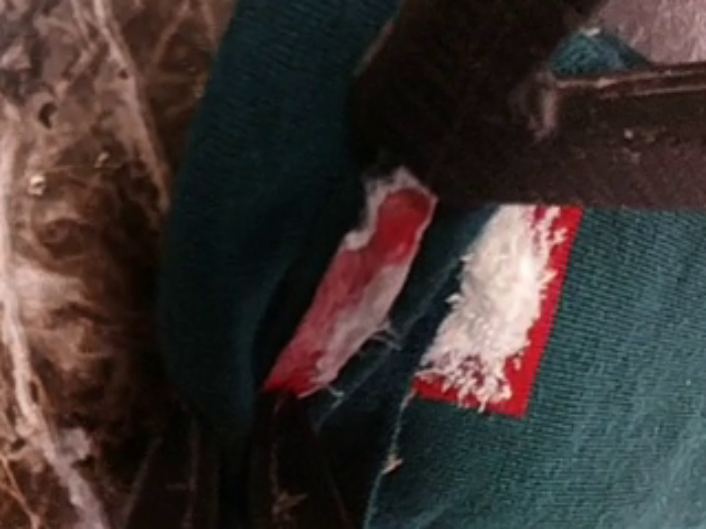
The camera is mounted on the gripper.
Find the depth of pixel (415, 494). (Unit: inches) 4.1 inches.
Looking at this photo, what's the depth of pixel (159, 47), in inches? 3.1 inches.
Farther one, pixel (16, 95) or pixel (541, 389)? Pixel (541, 389).
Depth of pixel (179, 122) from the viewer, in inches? 3.2 inches.
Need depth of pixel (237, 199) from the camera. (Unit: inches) 2.8 inches.
